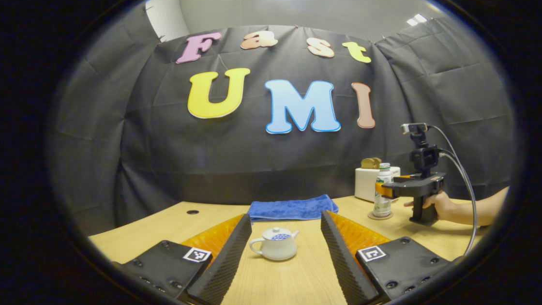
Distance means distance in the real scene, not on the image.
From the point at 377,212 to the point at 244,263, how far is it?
1.530 ft

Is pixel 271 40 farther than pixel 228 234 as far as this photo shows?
Yes

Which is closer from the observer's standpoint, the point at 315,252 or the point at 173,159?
the point at 315,252

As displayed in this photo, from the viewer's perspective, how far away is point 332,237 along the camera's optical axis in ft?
0.31

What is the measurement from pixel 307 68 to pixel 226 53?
21.56 inches

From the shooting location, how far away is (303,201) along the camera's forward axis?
665mm

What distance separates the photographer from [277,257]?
27.3 centimetres

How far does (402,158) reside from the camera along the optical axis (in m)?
0.72

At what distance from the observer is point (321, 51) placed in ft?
2.70

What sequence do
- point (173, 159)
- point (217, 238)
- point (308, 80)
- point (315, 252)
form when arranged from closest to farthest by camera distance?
point (217, 238), point (315, 252), point (173, 159), point (308, 80)

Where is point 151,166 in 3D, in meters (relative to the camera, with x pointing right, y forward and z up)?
(-0.701, 0.702, -0.095)

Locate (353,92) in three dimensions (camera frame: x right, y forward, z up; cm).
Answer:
(50.7, 79.4, 42.7)

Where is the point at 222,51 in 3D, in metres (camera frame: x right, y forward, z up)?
(-0.343, 0.791, 0.765)

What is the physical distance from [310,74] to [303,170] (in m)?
0.64

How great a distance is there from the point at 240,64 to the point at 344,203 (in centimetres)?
104.3

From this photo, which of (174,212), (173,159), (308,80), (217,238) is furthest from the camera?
(308,80)

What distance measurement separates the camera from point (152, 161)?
0.70m

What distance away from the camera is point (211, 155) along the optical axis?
2.388 ft

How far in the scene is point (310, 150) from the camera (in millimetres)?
749

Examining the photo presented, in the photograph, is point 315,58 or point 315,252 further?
point 315,58

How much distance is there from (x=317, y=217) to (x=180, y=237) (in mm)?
491

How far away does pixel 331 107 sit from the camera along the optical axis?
0.77 m

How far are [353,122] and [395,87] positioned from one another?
1.746 ft
